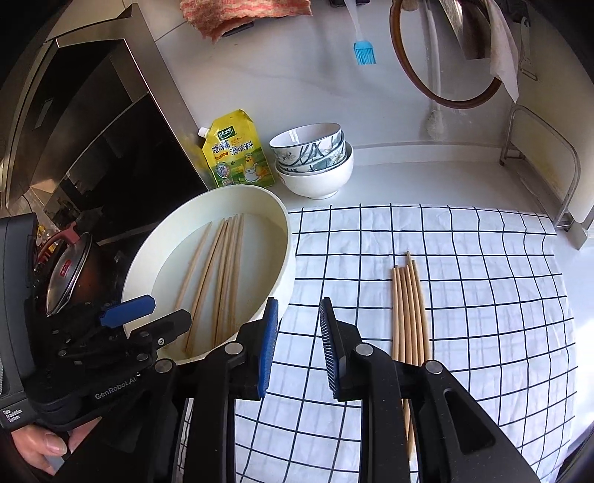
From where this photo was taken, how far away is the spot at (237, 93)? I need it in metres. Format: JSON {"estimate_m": 0.341}
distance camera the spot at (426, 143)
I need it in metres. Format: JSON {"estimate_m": 0.375}
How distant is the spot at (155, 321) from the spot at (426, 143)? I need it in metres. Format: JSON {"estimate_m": 0.514}
